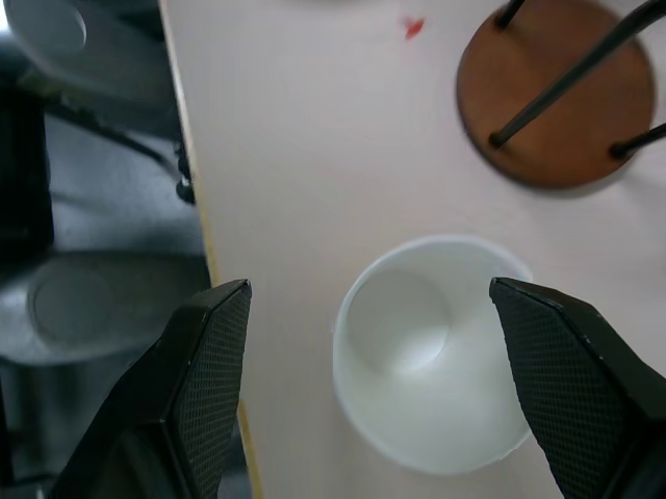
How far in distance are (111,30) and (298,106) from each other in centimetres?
27.1

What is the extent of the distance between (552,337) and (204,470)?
6.6 centimetres

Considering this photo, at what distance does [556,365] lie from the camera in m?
0.07

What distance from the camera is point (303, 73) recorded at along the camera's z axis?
22.3cm

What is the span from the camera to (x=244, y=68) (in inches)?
8.75

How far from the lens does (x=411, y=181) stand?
0.731ft

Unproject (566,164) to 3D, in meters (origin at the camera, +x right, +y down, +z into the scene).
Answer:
(0.127, -0.045, 0.217)

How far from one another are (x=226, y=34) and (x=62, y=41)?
214mm

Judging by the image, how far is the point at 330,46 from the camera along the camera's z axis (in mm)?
225

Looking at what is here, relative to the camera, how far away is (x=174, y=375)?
0.204ft

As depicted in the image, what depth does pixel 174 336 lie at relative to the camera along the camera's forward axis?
70mm

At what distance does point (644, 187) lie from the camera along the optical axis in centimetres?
22.6

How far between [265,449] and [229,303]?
0.16 meters

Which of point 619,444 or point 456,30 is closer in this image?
point 619,444

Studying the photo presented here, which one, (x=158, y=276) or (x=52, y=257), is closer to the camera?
(x=52, y=257)

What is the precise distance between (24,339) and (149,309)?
0.10m

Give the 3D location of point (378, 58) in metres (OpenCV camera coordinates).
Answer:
(0.028, -0.105, 0.226)

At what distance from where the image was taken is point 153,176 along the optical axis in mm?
991

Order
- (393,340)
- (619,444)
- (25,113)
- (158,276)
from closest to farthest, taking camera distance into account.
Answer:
(619,444), (393,340), (25,113), (158,276)

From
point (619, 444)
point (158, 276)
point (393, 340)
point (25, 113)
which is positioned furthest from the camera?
point (158, 276)

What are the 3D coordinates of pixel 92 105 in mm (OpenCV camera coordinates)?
(-230, -141, 398)

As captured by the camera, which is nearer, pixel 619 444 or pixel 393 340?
pixel 619 444

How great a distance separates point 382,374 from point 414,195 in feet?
0.32
